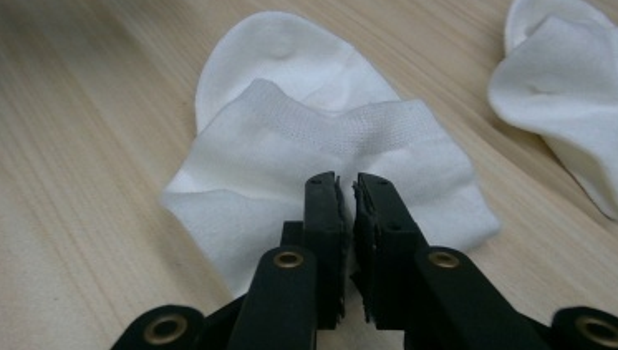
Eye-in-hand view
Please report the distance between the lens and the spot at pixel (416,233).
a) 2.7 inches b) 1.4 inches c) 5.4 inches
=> a
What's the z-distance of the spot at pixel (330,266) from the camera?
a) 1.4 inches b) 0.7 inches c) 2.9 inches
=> c
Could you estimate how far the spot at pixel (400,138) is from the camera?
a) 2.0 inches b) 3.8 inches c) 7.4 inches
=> b
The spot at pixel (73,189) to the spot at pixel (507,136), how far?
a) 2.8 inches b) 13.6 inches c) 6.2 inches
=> c
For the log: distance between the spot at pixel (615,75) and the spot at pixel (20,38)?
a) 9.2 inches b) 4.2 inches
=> a
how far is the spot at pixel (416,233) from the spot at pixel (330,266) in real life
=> 0.7 inches
